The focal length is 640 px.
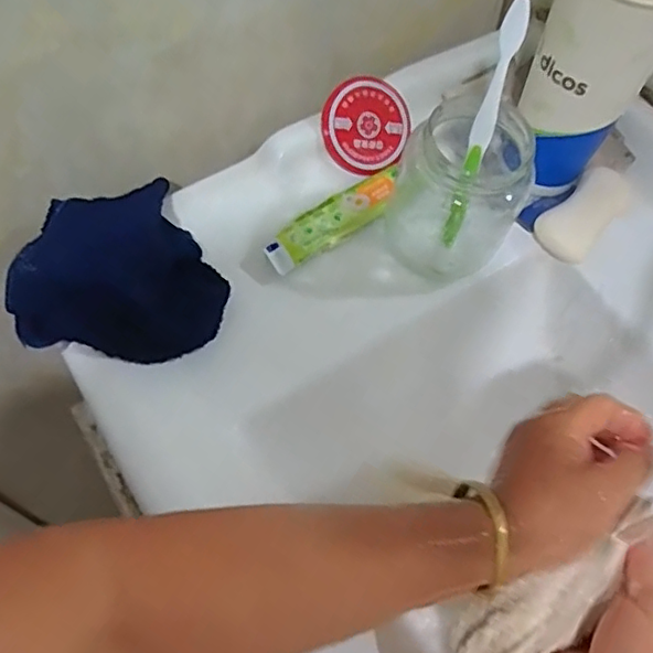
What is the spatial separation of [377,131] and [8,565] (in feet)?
1.257

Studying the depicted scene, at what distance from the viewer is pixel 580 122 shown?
430 millimetres

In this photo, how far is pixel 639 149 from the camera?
1.650ft

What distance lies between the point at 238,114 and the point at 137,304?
0.617 feet

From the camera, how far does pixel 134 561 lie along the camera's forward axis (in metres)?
0.235

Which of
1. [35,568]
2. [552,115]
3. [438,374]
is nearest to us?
[35,568]

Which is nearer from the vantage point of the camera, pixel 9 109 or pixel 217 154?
pixel 9 109

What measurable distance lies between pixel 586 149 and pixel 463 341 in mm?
164

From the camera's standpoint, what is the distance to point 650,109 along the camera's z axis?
19.38 inches

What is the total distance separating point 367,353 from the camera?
1.444 ft

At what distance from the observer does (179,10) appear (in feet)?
1.323

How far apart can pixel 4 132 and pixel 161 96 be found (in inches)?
4.14

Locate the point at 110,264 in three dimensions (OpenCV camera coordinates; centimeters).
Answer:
(-12.9, -3.7, 38.0)

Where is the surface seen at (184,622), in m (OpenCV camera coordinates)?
(-0.052, 0.109, 0.234)

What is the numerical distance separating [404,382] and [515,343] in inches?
4.34

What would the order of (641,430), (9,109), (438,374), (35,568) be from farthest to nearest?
(438,374), (9,109), (641,430), (35,568)

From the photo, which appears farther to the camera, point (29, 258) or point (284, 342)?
point (284, 342)

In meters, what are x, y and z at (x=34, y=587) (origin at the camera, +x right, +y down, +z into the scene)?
(-0.095, 0.085, 0.207)

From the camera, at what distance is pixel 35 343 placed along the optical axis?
0.399m

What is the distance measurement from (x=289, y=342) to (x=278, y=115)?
0.200 m

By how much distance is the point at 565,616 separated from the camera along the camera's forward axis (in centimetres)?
31.6

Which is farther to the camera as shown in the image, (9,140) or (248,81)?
(248,81)

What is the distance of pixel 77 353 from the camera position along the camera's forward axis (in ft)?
1.286
